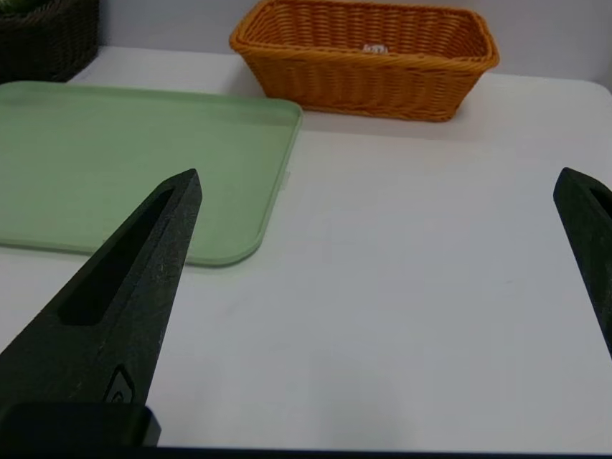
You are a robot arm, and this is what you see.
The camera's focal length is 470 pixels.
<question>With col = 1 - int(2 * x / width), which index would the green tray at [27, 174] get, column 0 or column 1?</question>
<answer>Column 1</answer>
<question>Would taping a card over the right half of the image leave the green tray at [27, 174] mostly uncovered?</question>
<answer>Yes</answer>
